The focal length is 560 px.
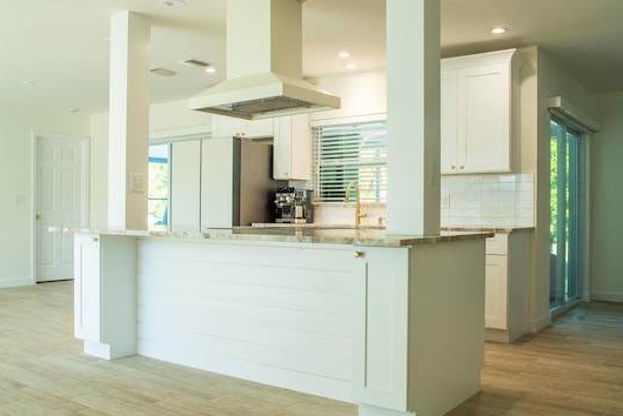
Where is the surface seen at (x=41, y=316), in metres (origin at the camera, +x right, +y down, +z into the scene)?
(-2.54, 1.03, 5.27)

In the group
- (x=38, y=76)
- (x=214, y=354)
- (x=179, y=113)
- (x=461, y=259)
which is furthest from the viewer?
(x=179, y=113)

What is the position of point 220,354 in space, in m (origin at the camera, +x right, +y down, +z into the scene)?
(-0.56, 0.90, 3.43)

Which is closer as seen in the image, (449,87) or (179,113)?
(449,87)

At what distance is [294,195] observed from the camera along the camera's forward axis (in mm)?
5880

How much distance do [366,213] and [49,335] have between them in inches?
120

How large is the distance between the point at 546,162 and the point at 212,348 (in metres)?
3.37

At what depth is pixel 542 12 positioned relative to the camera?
157 inches

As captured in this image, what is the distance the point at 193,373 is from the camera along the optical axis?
3.45 meters

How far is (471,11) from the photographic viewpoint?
3982 mm

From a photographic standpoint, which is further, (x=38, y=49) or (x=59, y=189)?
(x=59, y=189)

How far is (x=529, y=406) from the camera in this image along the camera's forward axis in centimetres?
292

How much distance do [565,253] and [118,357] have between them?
4.65m

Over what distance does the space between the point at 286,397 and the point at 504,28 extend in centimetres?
319

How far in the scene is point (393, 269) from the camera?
2.48 m

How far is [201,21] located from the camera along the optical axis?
4.22 meters

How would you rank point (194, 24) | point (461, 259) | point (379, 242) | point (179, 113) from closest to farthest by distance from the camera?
1. point (379, 242)
2. point (461, 259)
3. point (194, 24)
4. point (179, 113)

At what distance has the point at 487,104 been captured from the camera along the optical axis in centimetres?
473

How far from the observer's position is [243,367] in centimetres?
332

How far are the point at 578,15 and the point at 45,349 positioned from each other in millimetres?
4502

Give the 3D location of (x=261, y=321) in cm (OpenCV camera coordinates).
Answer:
(-29, 66, 324)

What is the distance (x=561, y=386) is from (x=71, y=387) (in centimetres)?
282

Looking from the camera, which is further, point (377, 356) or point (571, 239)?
point (571, 239)
